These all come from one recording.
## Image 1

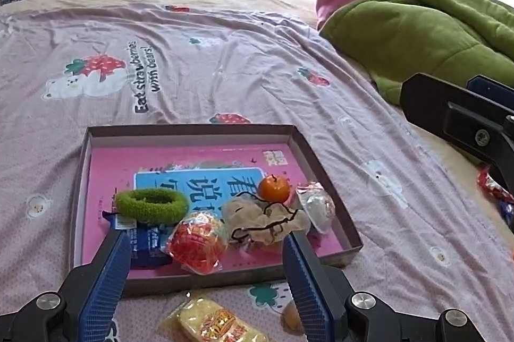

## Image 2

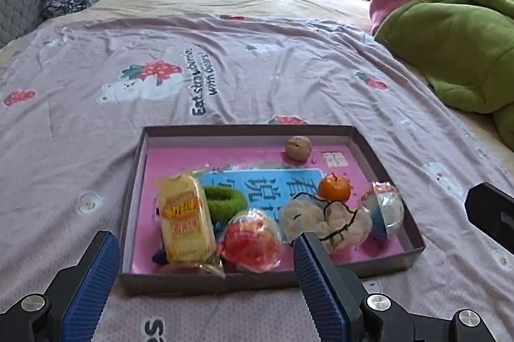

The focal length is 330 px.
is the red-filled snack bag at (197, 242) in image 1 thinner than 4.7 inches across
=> Yep.
